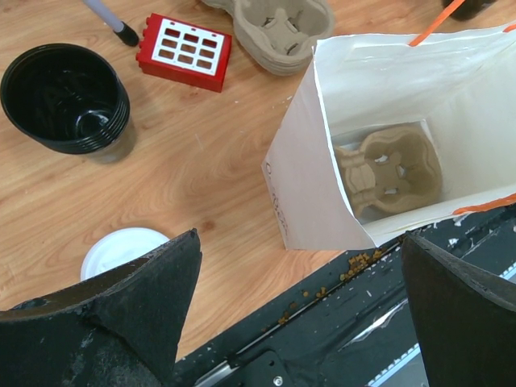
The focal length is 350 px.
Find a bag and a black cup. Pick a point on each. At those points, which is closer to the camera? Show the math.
Bag: at (514, 92), depth ~ 30.4 cm
Black cup: at (63, 93), depth ~ 33.6 cm
Compare the depths: 30.4 < 33.6
Closer: bag
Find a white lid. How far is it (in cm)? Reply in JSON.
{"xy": [125, 243], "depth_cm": 36.7}
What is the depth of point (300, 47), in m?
0.440
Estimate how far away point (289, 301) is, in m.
0.439
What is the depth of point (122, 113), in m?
0.310
